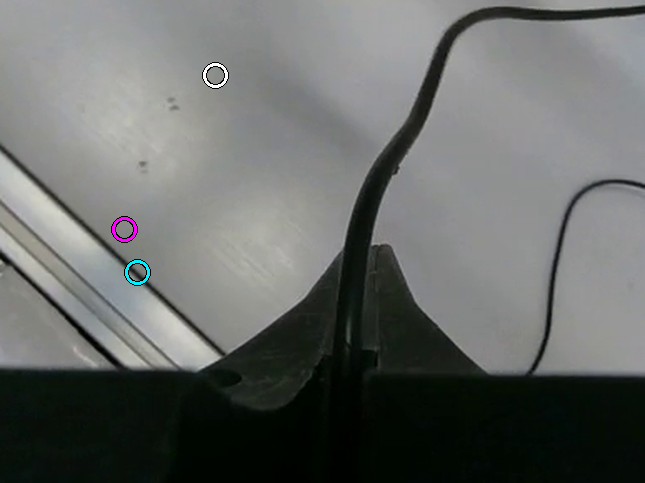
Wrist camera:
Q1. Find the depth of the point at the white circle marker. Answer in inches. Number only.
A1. 15.8

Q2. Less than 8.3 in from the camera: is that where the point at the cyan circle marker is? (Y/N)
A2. N

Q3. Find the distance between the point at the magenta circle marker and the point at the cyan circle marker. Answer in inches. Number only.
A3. 1.0

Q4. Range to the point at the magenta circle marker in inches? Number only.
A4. 15.1

